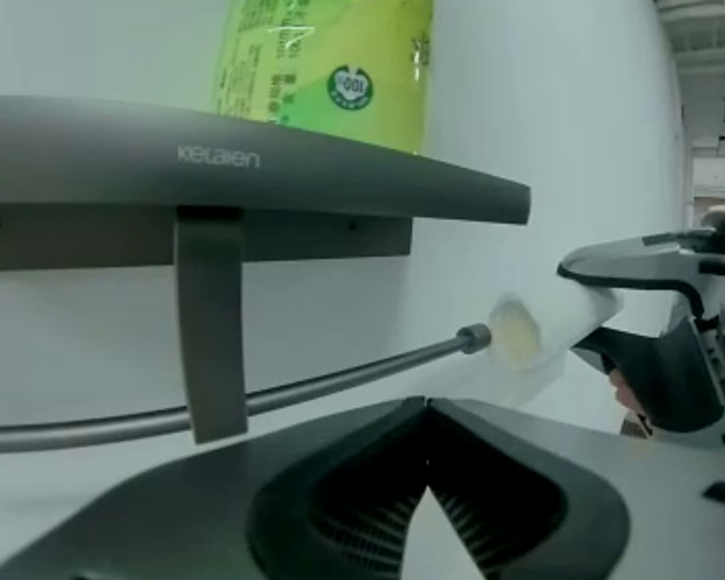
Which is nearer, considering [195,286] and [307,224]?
[195,286]

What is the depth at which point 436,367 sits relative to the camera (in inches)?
10.32

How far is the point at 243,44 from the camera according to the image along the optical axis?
0.08 meters

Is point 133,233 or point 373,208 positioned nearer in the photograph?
point 373,208

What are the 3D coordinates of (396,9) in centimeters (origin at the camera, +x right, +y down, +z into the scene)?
(0.7, -9.1, 7.8)

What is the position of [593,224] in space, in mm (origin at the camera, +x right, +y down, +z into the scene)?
(368, -100, 407)

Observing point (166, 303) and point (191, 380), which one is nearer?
point (191, 380)

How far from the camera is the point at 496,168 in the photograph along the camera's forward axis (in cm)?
25.6

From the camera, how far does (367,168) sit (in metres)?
0.08

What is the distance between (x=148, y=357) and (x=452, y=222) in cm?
22.1

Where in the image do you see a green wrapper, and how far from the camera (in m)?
(336,15), 0.075 m

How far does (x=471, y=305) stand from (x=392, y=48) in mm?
230

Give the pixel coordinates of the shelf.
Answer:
[75, 152]

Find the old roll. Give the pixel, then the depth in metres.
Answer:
(543,342), 0.153 metres

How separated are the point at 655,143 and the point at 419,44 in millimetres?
1097

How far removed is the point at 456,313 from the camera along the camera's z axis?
0.864 ft

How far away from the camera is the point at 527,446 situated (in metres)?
0.07

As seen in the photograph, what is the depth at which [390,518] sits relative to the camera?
0.09 metres

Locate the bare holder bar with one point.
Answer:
(137, 429)

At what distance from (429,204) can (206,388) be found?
0.291 feet

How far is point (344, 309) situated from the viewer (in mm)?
203
